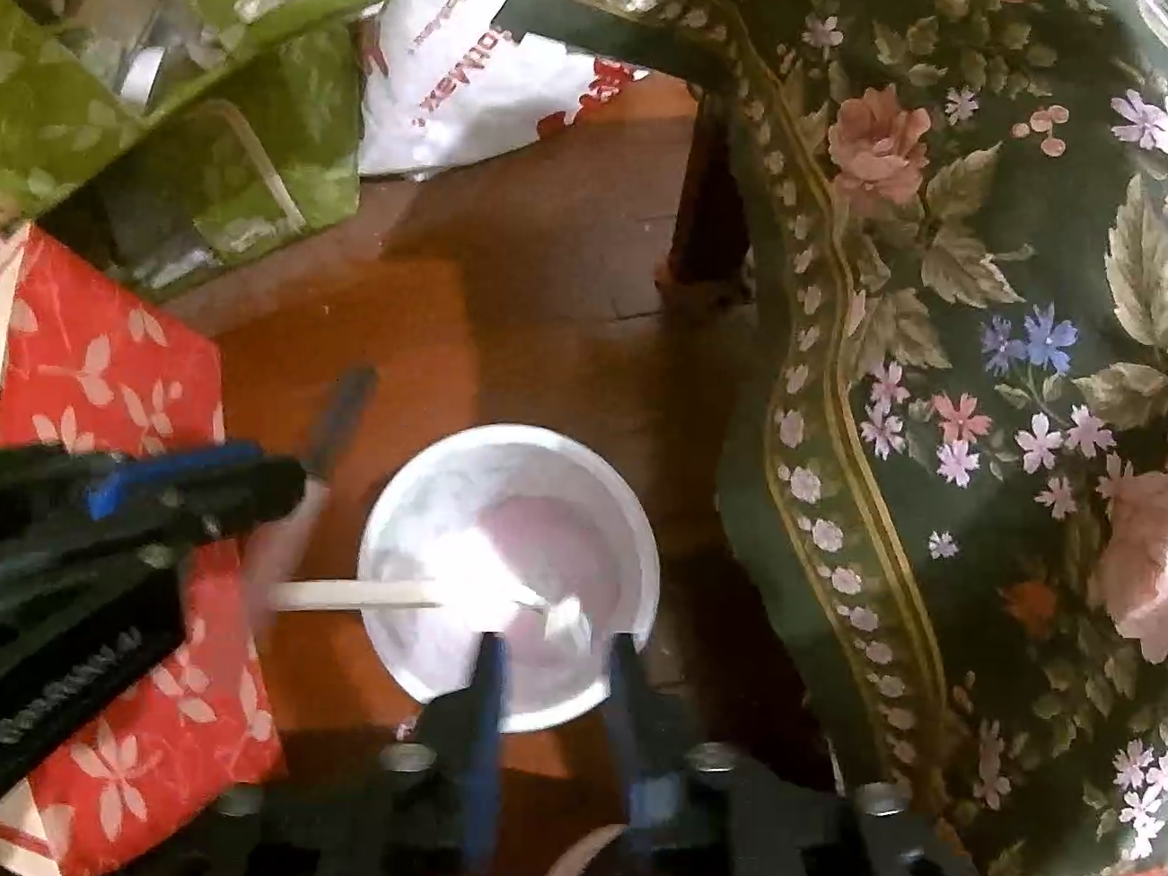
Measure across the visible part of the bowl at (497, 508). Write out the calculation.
True span ≈ 18.8 cm
Edge pixels: (367, 524), (652, 625)
Span in pixels = √((652 - 367)² + (625 - 524)²) = 302 px
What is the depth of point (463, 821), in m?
0.071
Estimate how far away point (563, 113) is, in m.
0.554
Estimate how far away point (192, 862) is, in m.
0.053
